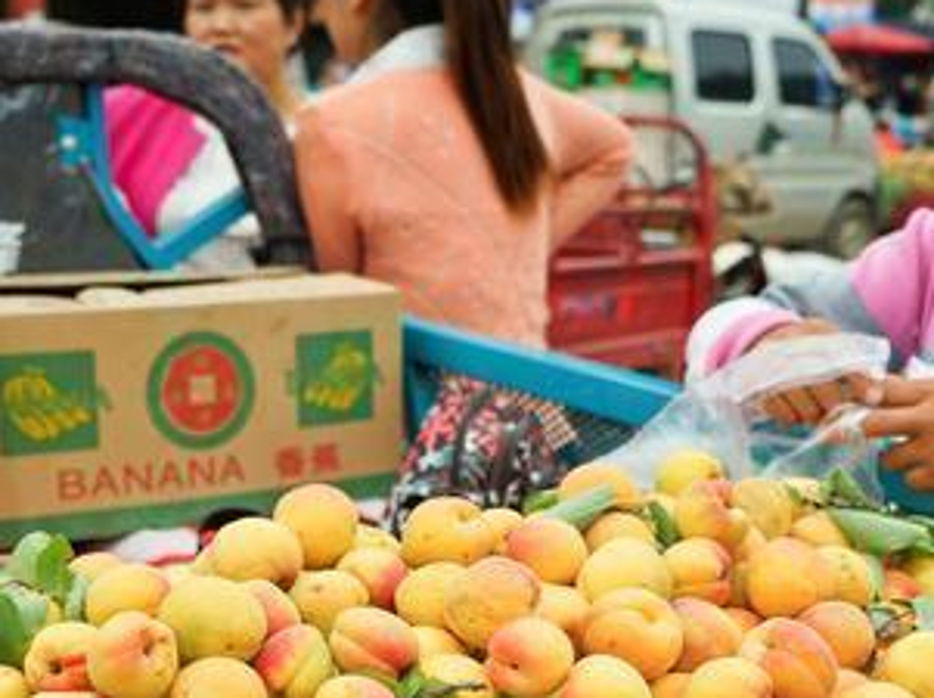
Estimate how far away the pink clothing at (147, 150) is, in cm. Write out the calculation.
Endpoints: (147, 91), (147, 234)
Actual size ≈ 32.3 cm
Apparent size = 234 − 91 = 143 px
Focal length ≈ 1530 px
Depth = focal length × actual size ÷ apparent size = 1530 × 32.3 ÷ 143 = 345.6 cm
